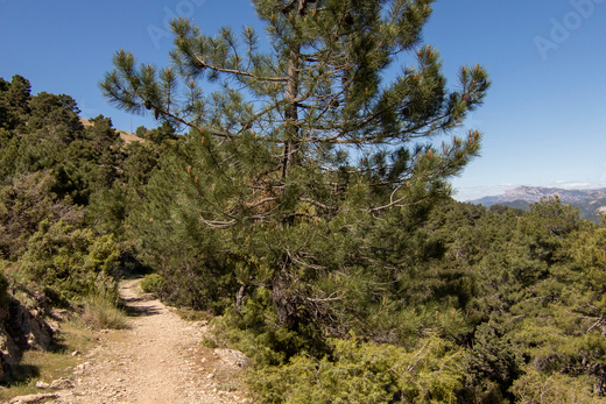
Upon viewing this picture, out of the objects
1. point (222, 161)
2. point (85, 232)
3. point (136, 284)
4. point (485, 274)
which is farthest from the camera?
point (485, 274)

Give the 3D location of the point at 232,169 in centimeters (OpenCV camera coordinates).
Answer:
(-104, -47, 628)

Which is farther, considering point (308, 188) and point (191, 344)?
point (191, 344)

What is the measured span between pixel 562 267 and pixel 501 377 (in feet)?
19.5

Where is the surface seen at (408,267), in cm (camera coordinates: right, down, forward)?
(182, 115, 770)

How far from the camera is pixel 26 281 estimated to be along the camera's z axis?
9388 millimetres

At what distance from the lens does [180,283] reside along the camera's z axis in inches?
570

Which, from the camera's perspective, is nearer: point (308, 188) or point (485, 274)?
point (308, 188)

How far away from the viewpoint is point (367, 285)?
6.66 meters

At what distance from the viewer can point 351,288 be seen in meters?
6.62

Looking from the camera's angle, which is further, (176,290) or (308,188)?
(176,290)

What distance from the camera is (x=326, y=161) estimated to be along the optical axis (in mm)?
7395

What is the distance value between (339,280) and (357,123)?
8.23 ft

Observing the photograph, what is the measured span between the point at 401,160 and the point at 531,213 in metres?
22.0

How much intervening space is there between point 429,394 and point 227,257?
448cm

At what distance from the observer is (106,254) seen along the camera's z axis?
1350 centimetres

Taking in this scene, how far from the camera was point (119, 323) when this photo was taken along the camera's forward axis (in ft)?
34.4

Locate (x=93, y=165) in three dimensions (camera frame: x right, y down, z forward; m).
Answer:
(-13.62, -2.33, 27.58)

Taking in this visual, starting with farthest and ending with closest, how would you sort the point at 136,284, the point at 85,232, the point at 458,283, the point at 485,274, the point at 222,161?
the point at 485,274 > the point at 136,284 > the point at 458,283 > the point at 85,232 > the point at 222,161

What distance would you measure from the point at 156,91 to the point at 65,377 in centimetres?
471

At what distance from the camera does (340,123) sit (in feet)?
23.0

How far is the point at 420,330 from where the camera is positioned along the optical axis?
7.48 m

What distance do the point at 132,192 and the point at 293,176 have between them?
51.6ft
